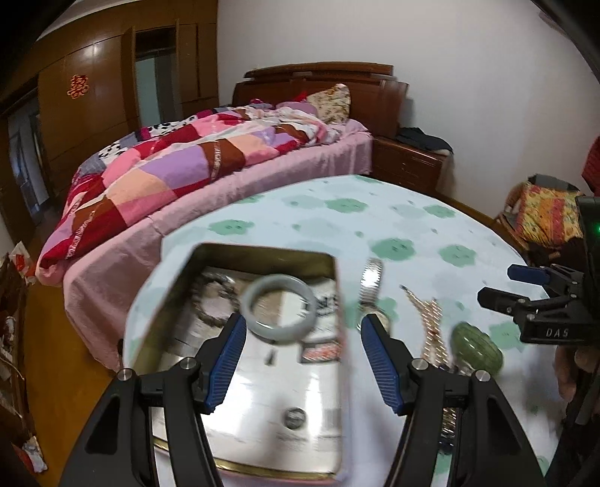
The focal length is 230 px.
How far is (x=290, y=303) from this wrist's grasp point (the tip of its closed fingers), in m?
0.104

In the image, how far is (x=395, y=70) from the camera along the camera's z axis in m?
1.293

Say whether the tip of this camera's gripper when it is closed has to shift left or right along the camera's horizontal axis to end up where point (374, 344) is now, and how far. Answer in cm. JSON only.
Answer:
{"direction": "right", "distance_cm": 3.3}

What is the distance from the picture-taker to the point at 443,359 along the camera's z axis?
0.587ft

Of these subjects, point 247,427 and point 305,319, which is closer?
point 247,427

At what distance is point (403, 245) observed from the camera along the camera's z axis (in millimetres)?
310

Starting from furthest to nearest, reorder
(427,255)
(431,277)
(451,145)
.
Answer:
(451,145) > (427,255) > (431,277)

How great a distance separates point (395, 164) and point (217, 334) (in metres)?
1.632

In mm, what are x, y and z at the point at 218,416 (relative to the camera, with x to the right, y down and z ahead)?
(-65, 121, 138)

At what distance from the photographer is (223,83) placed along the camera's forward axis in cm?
252.4

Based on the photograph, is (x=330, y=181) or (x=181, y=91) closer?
(x=330, y=181)

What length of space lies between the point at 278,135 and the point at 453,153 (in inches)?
53.70

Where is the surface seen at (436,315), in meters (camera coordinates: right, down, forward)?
(0.148, 0.064, 0.219)

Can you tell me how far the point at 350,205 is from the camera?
38.0 cm

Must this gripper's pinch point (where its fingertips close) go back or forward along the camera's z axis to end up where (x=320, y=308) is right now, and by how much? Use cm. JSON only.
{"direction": "forward", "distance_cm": 9.5}

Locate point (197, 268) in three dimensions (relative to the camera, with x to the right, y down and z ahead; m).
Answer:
(-0.115, 0.011, 0.234)

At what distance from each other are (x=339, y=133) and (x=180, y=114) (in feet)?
8.147

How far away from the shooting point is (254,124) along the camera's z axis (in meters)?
1.135

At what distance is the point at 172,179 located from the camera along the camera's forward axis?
69.2 centimetres

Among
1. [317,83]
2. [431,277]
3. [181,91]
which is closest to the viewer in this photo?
[431,277]

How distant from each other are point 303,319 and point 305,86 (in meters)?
2.184

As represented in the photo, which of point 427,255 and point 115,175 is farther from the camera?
point 115,175

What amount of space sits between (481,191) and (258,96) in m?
2.366

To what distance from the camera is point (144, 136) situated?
4.441 ft

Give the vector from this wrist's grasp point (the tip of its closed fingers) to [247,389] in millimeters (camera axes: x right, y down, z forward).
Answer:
(-44, 71, 31)

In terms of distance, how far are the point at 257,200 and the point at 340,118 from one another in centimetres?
146.3

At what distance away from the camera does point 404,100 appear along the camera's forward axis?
1.410 meters
